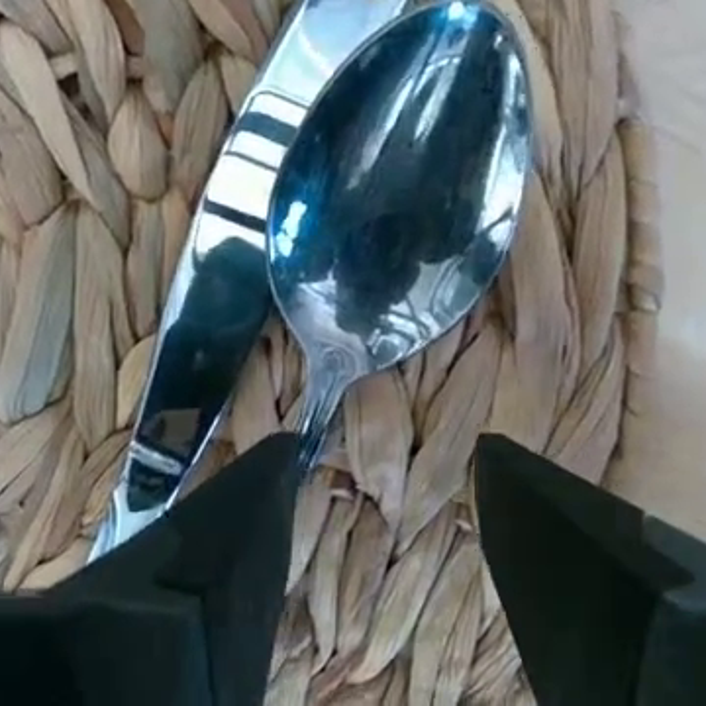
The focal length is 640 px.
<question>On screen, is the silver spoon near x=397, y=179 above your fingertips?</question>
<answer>yes</answer>
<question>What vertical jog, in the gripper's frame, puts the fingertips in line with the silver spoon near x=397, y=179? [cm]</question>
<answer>up 5 cm</answer>
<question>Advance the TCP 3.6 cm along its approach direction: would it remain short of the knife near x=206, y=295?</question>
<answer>no</answer>
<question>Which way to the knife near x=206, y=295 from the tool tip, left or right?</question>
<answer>left</answer>
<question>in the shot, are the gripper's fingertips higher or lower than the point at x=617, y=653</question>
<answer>higher</answer>
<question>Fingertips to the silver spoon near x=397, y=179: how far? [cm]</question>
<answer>about 5 cm</answer>
